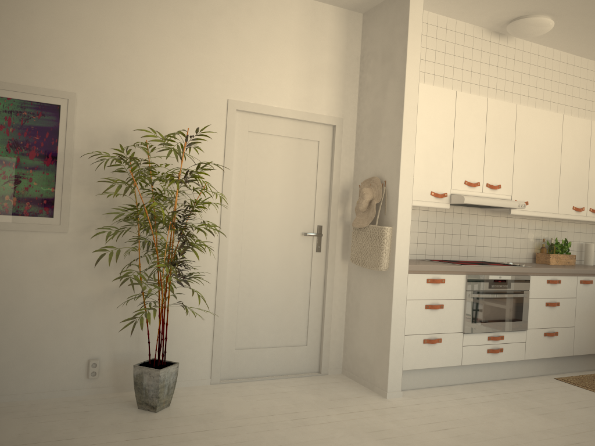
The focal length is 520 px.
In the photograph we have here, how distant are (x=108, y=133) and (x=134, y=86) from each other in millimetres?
354

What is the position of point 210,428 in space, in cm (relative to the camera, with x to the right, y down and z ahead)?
(-49, 117, 289)

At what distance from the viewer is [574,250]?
17.5 ft

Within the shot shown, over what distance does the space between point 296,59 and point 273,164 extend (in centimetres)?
82

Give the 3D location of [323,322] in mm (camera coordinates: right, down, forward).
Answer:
(203, 809, 4052)

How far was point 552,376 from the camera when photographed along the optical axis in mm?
4413

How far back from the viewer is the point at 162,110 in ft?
11.4

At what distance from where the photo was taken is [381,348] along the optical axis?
367 centimetres

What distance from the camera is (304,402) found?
3.40 meters

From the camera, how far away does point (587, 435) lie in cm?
312

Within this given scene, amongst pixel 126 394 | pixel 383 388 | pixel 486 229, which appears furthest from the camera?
pixel 486 229

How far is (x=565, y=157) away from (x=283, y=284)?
2912 millimetres

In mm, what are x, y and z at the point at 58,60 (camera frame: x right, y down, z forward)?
(-1481, -982, 3191)

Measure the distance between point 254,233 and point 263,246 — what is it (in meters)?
0.12

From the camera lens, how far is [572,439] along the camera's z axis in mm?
3042

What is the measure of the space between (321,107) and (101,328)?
7.35ft

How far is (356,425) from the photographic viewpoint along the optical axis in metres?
3.05

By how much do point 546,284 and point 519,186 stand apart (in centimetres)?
87

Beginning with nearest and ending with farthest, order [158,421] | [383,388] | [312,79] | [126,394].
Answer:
[158,421] → [126,394] → [383,388] → [312,79]

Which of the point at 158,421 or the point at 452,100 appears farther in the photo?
the point at 452,100

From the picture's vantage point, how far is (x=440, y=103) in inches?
161

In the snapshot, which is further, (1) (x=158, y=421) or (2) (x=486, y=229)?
(2) (x=486, y=229)

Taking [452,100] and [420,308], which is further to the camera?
[452,100]
